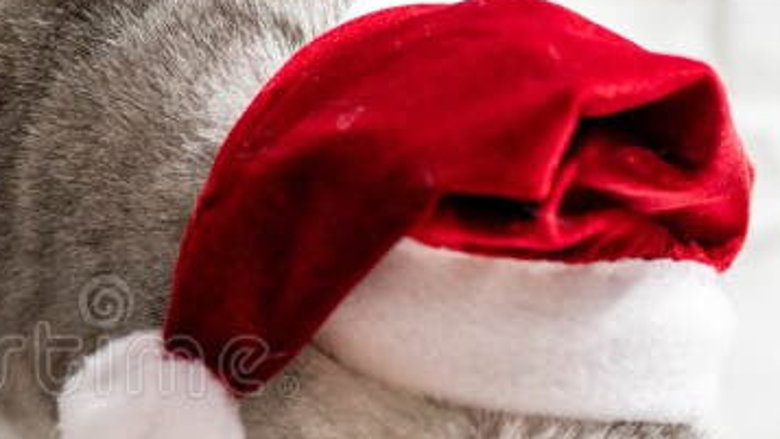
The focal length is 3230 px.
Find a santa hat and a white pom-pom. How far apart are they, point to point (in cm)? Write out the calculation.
Santa hat: pixel (440, 241), depth: about 67.5 cm
White pom-pom: pixel (149, 424), depth: about 72.1 cm
Difference across the image: about 7.0 cm
Depth difference = 72.1 - 67.5 = 4.6 cm
Straight-line distance = sqrt(difference across the image^2 + depth difference^2) = sqrt(7.0^2 + 4.6^2) = 8.4 cm
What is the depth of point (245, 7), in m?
0.768
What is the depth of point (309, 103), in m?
0.694
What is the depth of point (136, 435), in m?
0.723
